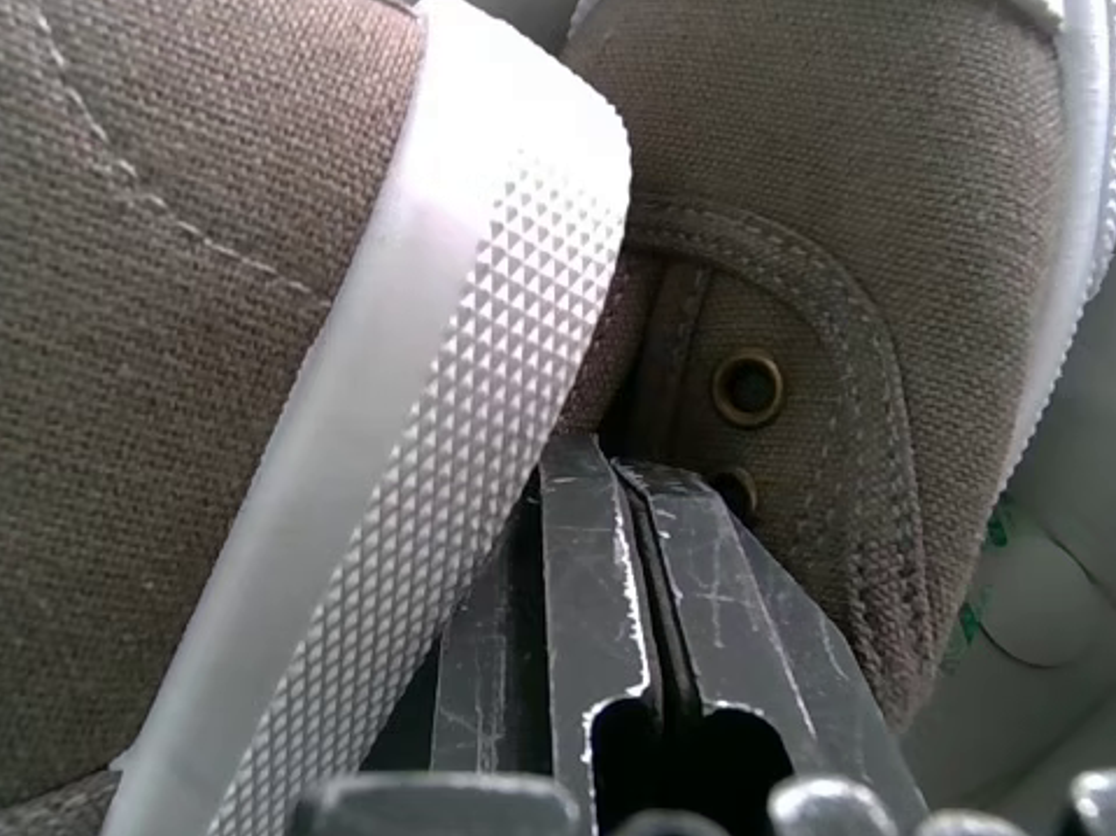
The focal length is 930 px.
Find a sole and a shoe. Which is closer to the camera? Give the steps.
Sole: pixel (439, 371), depth ~ 6.3 cm
Shoe: pixel (872, 80), depth ~ 8.8 cm
Comparison: 6.3 < 8.8
Closer to the camera: sole
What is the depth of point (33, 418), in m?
0.061
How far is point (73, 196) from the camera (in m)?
0.061
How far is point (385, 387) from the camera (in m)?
0.062
